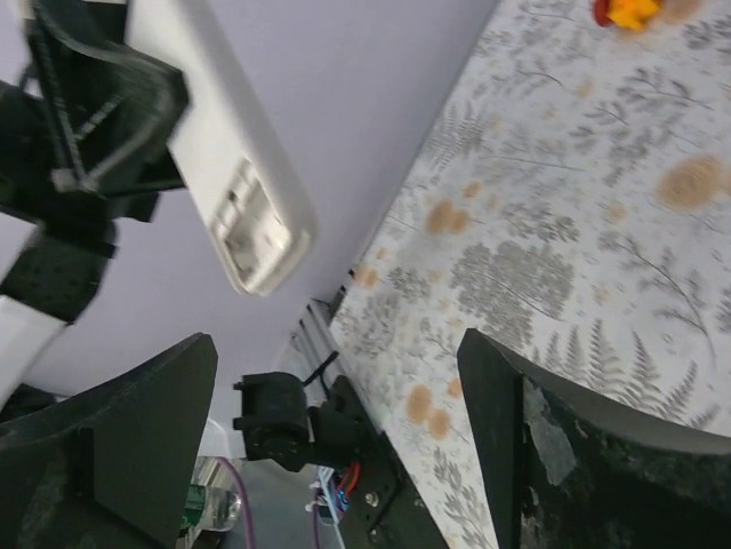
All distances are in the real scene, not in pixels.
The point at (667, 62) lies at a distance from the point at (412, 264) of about 31.6 centimeters.
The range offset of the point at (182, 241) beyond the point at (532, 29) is 16.2 centimeters.
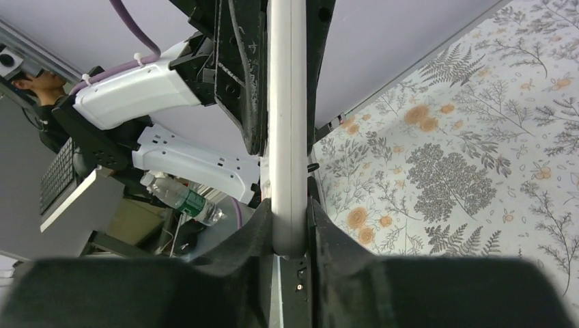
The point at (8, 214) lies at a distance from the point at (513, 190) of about 235.0 centimeters.
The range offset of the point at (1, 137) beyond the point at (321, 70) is 101.4 centimeters.
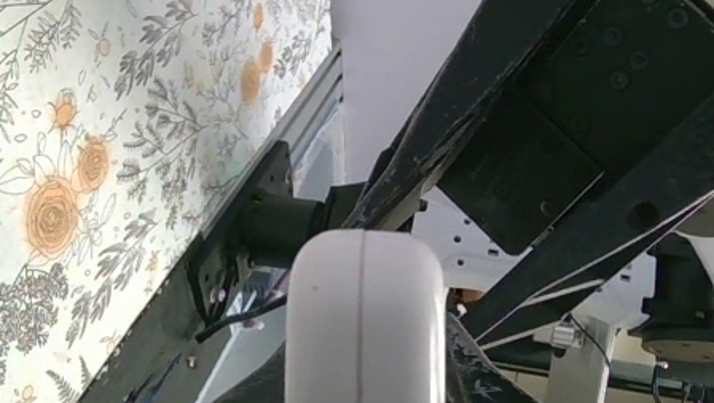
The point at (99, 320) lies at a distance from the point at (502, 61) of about 31.4 centimeters.
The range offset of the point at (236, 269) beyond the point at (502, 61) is 38.5 centimeters.
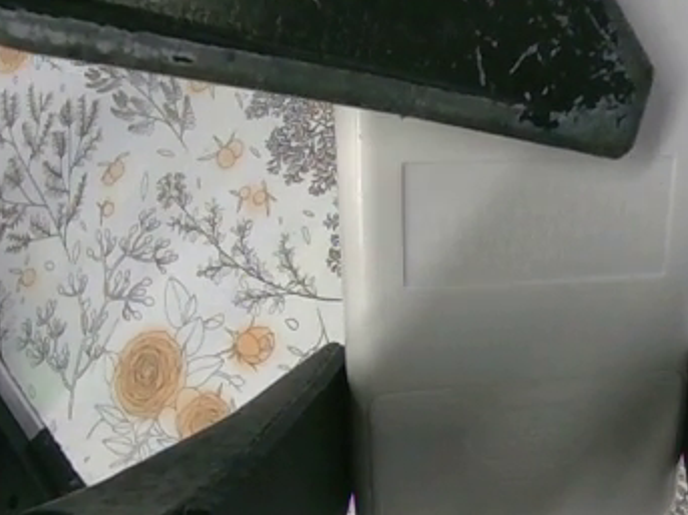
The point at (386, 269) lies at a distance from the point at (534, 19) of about 3.8 centimeters.
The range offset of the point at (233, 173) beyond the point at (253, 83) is 32.3 centimeters.
